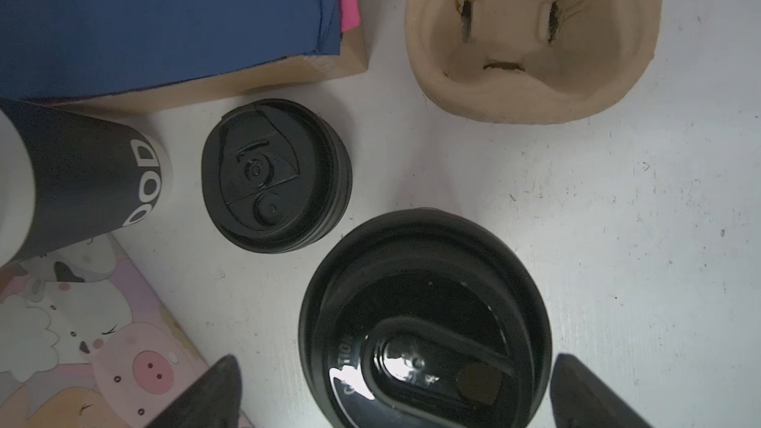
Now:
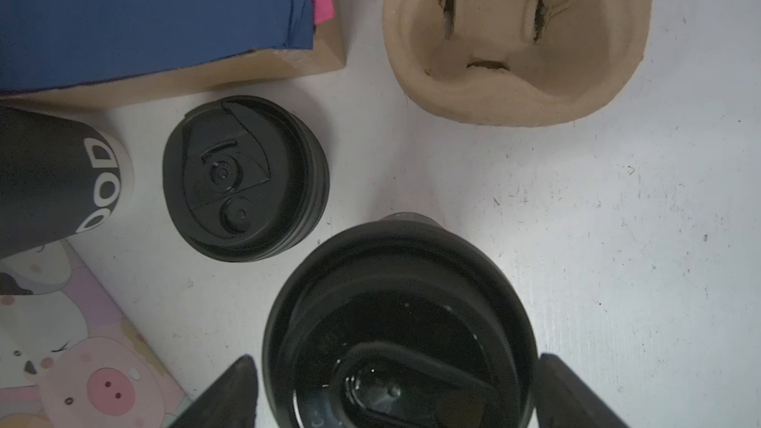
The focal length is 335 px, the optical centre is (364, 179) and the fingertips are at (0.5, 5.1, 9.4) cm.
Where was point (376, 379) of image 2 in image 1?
[402, 351]
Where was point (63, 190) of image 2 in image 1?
[112, 187]
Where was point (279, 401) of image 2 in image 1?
[315, 371]
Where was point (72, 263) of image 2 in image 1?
[117, 255]
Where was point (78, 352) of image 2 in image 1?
[124, 336]
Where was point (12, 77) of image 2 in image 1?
[73, 84]
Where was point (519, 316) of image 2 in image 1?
[530, 294]
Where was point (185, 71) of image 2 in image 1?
[223, 77]
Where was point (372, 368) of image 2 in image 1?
[399, 341]
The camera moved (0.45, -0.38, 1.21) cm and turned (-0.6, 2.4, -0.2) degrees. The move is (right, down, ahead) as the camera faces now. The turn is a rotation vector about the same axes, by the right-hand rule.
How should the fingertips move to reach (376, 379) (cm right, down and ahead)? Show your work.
Same point in image 1: (402, 351)
Lens distortion: small
Corrected for the turn = (402, 351) rotated by (0.6, -2.4, 0.2) degrees = (387, 346)
Shift in y = 346 - 379 = -33 px
Pixels from centre = 346 - 179 = 167 px
Depth = (focal length * move down - pixels from centre * move ahead) / shift = (335 * (-0.38) - 167 * 1.21) / (-33) = (-127.3 - 202.07) / (-33) = -329.37 / (-33) = 10.0 cm
Right of the camera: about 0.3 cm
Down from the camera: about 5.5 cm
Offset = (right, down, depth) - fingertips = (0.3, 5.5, 10.0) - (0.5, 5.1, 9.4) = (-0.2, 0.4, 0.6) cm
Is that point where the fingertips would close? yes
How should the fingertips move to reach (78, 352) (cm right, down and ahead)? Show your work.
Same point in image 1: (124, 336)
Lens distortion: small
Corrected for the turn = (124, 336) rotated by (0.6, -2.4, 0.2) degrees = (103, 336)
Shift in x = 103 - 78 = 25 px
Pixels from centre = 103 - 364 = -261 px
Depth = (focal length * move right - pixels from centre * move ahead) / shift = (335 * 0.45 - (-261) * 1.21) / 25 = (150.75 - (-315.81)) / 25 = 466.56 / 25 = 18.7 cm
Right of the camera: about -16.1 cm
Down from the camera: about 9.0 cm
Offset = (right, down, depth) - fingertips = (-16.1, 9.0, 18.7) - (0.5, 5.1, 9.4) = (-16.6, 3.9, 9.3) cm
Is that point where the fingertips would close? no
